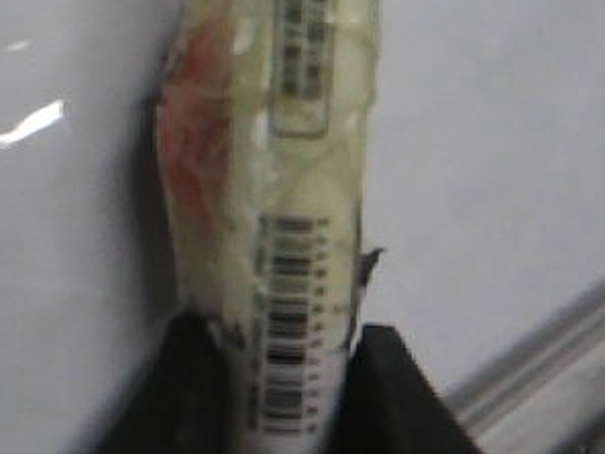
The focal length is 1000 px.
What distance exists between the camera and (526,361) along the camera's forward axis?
16.9 centimetres

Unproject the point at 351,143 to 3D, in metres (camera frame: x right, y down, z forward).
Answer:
(0.005, -0.008, 0.096)

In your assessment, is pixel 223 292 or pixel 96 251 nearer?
pixel 223 292

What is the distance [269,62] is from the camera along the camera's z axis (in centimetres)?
9.4

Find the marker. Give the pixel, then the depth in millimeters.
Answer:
(318, 72), 93 millimeters

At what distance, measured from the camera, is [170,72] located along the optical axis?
109mm

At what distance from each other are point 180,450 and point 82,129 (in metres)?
0.05

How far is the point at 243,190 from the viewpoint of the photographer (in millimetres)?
98

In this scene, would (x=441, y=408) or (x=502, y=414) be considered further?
(x=502, y=414)

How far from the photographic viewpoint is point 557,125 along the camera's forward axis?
0.17m

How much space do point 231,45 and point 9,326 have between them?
46mm

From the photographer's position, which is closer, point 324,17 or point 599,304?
point 324,17

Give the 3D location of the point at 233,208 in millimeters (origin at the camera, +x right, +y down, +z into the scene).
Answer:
(-7, -2, 100)

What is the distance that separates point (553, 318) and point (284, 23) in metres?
0.10

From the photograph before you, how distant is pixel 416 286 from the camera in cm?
15.6

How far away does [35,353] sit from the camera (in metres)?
0.12

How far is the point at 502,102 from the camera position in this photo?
16.2cm
